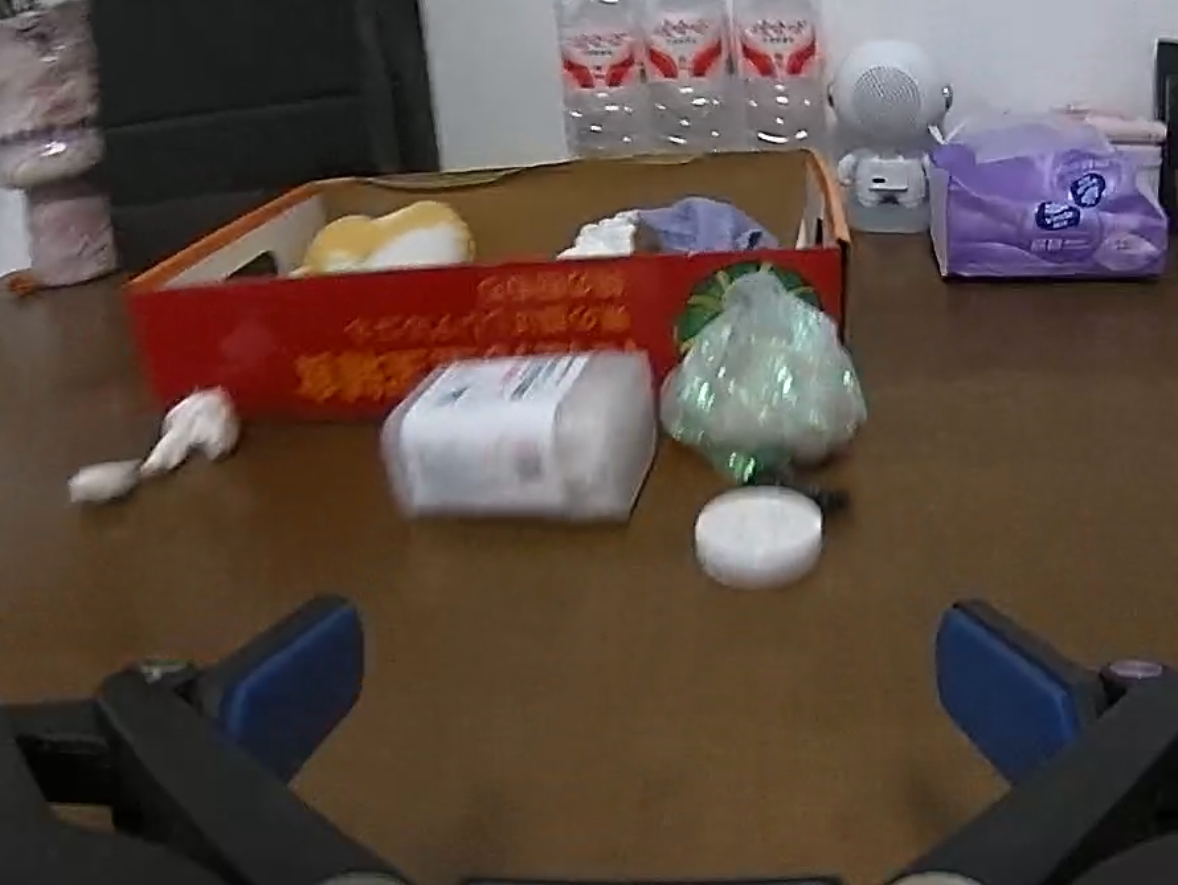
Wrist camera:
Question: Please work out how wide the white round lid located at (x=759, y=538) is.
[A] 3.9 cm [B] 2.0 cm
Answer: A

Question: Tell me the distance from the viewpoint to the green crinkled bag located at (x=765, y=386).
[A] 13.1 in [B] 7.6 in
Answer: A

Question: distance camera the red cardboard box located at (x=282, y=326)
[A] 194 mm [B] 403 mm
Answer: B

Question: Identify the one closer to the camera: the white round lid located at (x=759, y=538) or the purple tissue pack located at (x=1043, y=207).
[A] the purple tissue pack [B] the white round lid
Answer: B

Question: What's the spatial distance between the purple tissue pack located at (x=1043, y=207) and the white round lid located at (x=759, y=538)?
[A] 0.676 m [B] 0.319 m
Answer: B

